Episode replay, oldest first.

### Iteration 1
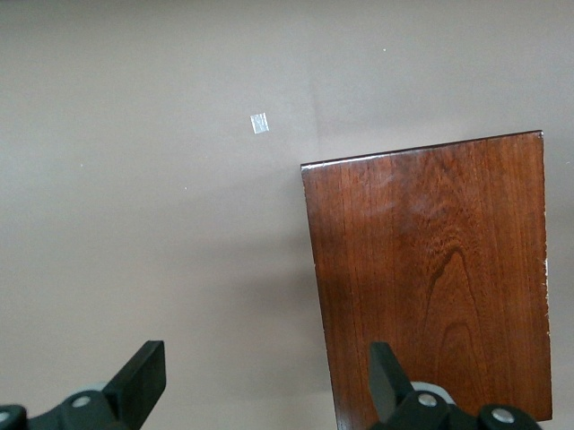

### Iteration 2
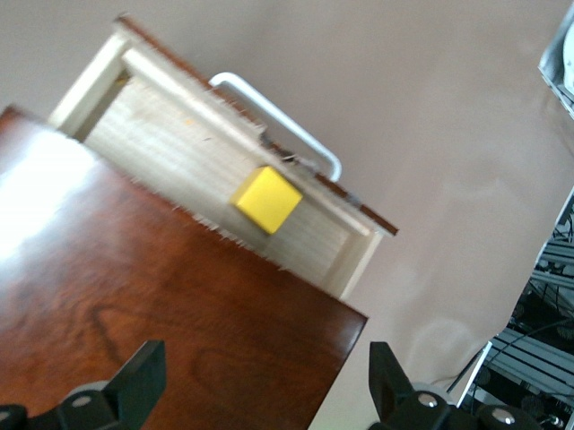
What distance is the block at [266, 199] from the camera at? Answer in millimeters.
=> 360 mm
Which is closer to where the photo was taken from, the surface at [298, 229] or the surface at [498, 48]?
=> the surface at [298, 229]
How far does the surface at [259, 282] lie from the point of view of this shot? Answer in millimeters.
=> 304 mm
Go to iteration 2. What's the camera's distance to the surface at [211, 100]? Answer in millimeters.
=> 305 mm
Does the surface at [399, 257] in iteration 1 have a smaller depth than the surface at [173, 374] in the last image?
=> no
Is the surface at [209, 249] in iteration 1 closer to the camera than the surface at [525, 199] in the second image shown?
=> yes
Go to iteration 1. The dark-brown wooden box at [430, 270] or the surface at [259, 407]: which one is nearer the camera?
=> the dark-brown wooden box at [430, 270]
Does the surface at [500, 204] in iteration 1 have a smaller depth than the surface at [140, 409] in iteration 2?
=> no
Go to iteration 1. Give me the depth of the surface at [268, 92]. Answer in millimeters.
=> 562 mm
